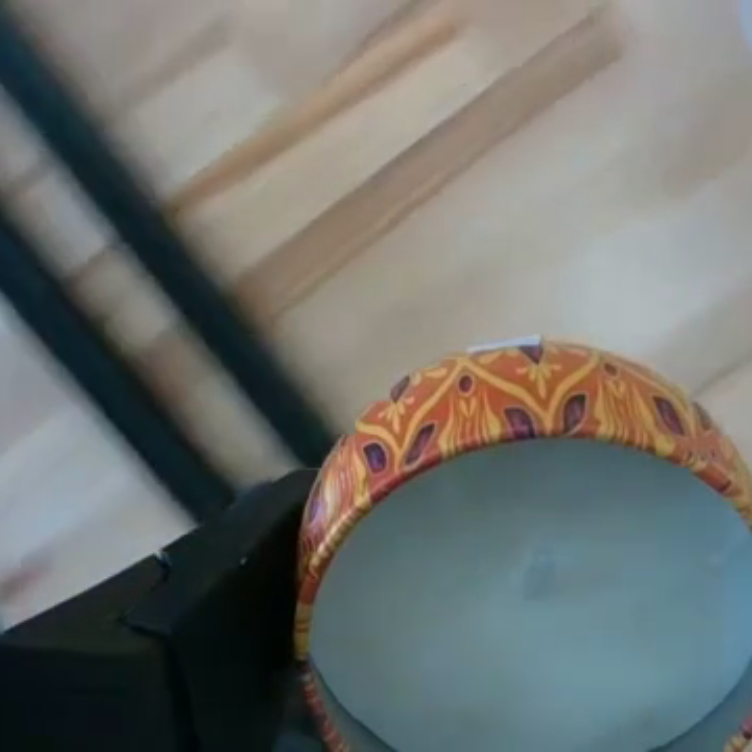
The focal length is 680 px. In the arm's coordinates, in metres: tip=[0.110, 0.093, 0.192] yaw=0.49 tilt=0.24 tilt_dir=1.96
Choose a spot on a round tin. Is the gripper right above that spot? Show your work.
Round tin: pixel (539, 562)
Going straight down, the gripper lands at: (523, 500)
Error right in the picture ≈ 0.000 m
Error up in the picture ≈ -0.002 m
Picture right, in the arm's axes = (cos(yaw), sin(yaw)) = (cos(0.49), sin(0.49)) = (0.882, 0.471)
Picture up, in the arm's axes = (-sin(yaw), cos(yaw)) = (-0.471, 0.882)
Move = error right × picture right + error up × picture up = 0.000 × (0.882, 0.471) + (-0.002) × (-0.471, 0.882) = (0.001, -0.002) m
Goal = tip + move = (0.110, 0.093) + (0.001, -0.002) = (0.111, 0.091) m
Distance to move = √(0.001² + (-0.002)²) = 0.002 m
Lined up (within 0.02 m)? 0.002 < 0.02, so yes
